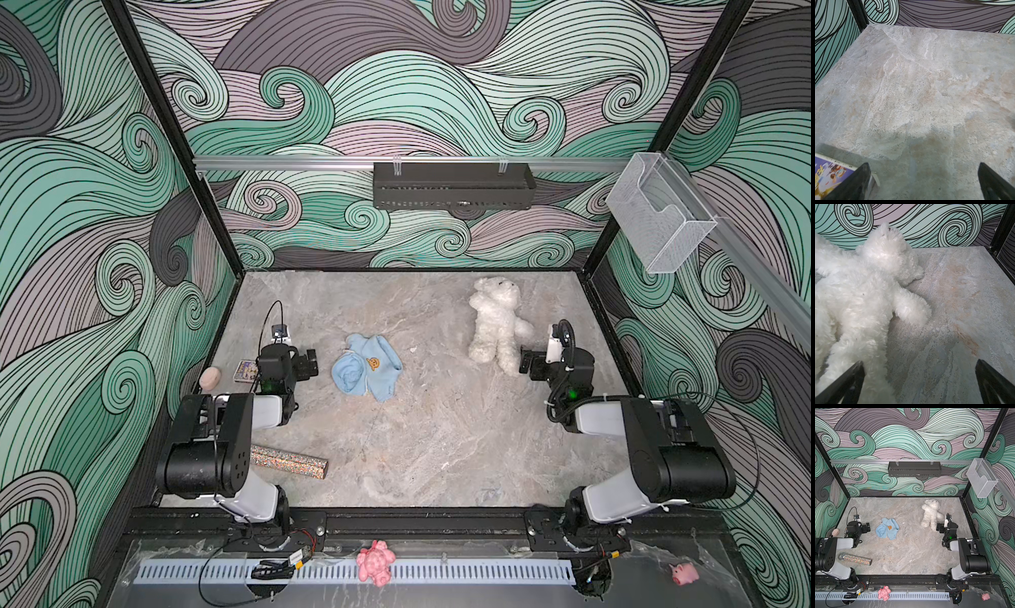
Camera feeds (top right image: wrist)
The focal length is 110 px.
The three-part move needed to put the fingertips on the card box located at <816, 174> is 12 centimeters left, 3 centimeters down and 2 centimeters forward.
